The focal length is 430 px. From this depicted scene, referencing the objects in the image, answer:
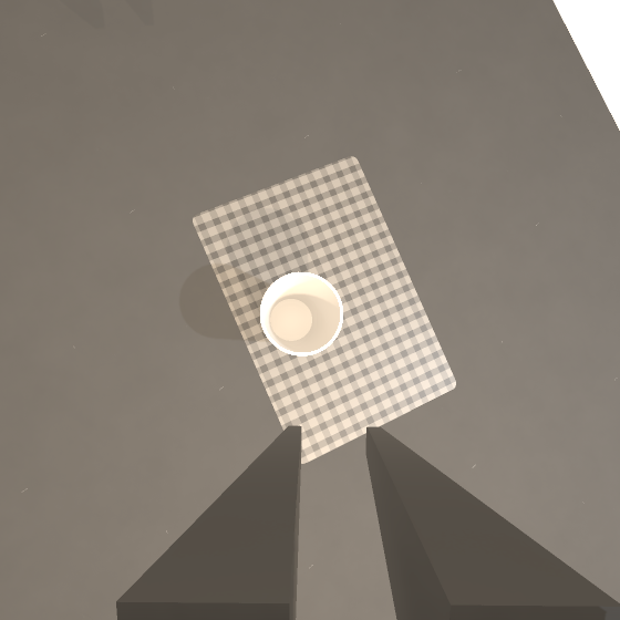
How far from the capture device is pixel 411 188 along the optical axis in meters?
0.569

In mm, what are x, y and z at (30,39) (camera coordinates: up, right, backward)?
(327, -337, -514)

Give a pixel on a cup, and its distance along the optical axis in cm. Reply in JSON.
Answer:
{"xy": [301, 313], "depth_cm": 53.0}

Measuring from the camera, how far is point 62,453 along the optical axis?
1.586ft

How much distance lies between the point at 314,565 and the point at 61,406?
1.153ft

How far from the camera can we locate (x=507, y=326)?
57.3 centimetres

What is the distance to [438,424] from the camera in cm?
54.9

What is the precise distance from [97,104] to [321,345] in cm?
40.4

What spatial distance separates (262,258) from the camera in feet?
1.748

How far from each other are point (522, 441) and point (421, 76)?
0.510 metres

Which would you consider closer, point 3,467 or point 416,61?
point 3,467

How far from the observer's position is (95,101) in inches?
20.44

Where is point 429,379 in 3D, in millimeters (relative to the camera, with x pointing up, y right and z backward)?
(-90, 154, -551)

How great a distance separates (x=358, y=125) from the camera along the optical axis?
0.565 m

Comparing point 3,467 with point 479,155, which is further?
point 479,155

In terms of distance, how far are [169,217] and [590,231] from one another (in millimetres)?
574

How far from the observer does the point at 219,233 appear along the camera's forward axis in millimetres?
528
